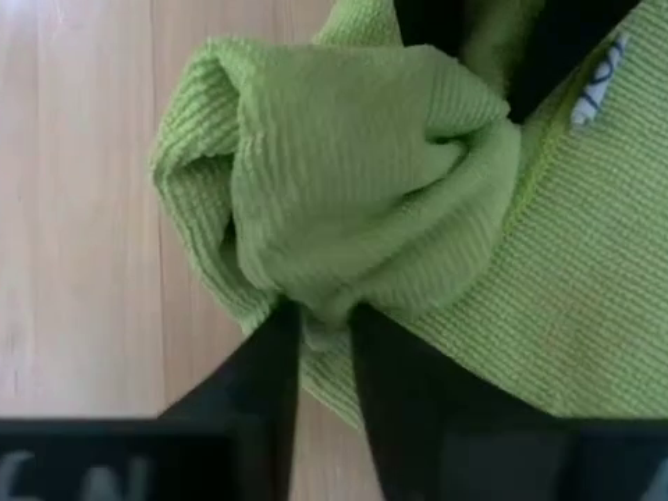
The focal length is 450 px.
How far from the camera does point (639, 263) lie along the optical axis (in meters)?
0.116

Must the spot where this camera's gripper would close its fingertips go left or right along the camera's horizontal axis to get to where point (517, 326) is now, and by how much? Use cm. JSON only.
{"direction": "right", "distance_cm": 4.7}

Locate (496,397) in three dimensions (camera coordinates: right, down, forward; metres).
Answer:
(0.022, 0.020, 0.065)

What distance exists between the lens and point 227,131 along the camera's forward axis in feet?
0.290

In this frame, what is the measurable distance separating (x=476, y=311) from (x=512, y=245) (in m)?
0.019

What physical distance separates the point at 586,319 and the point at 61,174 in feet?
0.558

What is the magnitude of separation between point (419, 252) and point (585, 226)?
4.6 cm

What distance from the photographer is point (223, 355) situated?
0.135 meters

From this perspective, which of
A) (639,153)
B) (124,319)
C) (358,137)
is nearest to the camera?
(358,137)

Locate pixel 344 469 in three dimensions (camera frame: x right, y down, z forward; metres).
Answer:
(0.003, 0.061, 0.126)

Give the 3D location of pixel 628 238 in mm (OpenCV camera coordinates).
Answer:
(72, -3, 117)

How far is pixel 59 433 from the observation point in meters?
0.032

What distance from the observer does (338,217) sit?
96mm

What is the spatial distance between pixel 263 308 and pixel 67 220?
9.2 centimetres

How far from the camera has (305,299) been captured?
0.341ft

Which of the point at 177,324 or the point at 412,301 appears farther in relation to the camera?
the point at 177,324

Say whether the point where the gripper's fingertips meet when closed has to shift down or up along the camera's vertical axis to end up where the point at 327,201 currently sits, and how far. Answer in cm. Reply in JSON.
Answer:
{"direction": "up", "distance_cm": 2.9}

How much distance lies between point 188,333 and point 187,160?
6.7cm

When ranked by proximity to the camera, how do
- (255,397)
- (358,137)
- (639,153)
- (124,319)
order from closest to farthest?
(255,397), (358,137), (639,153), (124,319)

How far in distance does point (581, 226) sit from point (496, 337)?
35mm

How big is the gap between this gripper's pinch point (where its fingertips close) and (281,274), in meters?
0.022

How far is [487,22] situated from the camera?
0.371 ft

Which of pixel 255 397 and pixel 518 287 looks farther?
pixel 518 287

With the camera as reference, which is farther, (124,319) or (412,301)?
(124,319)

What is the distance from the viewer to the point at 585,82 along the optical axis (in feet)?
0.393

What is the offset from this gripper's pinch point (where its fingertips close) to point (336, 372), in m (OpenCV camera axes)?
(0.001, 0.014, 0.012)

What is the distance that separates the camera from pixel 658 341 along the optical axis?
11.4cm
